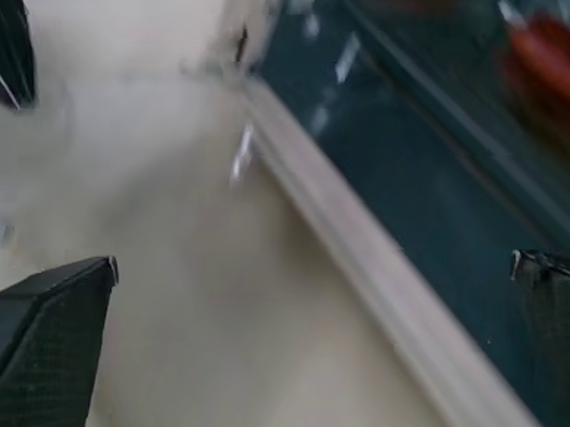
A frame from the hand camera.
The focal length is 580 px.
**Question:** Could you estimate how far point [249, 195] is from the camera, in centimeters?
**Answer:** Looks like 28.4 centimeters.

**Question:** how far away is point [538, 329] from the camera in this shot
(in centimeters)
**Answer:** It's roughly 9.7 centimeters from the lens.

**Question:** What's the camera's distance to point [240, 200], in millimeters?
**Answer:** The depth is 280 millimeters.

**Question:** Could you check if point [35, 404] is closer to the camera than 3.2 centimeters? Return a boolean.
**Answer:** false

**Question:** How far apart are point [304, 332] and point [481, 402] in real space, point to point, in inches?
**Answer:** That's roughly 2.9 inches.

